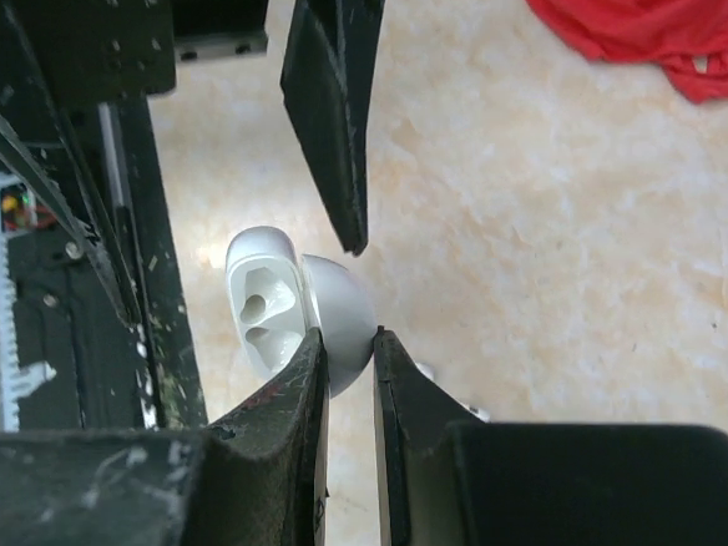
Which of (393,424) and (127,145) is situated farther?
(127,145)

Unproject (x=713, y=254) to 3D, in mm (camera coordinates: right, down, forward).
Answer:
(308, -16, 422)

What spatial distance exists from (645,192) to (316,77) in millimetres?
399

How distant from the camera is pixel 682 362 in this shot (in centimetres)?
39.8

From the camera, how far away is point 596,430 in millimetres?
35

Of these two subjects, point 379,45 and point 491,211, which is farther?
point 379,45

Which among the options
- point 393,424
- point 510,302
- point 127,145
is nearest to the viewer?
point 393,424

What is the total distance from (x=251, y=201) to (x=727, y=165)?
44.9 centimetres

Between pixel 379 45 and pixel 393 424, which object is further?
pixel 379 45

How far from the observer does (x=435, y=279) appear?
17.06 inches

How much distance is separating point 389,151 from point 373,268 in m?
0.120

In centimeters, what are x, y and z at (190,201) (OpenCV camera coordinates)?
(-16.9, -6.9, 47.4)

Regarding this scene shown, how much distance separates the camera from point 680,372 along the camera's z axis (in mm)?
395

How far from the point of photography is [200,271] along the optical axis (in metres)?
0.451

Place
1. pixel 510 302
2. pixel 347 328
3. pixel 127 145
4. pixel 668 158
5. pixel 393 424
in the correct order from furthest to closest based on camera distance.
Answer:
pixel 127 145, pixel 668 158, pixel 510 302, pixel 347 328, pixel 393 424

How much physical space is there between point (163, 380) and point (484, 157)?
14.13 inches

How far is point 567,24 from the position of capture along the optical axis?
49.1cm

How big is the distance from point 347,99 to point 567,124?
392mm

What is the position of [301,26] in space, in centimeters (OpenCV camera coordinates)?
(-2.0, -7.8, 15.3)

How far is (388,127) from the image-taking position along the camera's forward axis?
1.583 ft

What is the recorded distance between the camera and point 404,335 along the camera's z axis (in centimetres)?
42.1

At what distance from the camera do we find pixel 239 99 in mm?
505

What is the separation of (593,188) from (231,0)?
1.245 feet
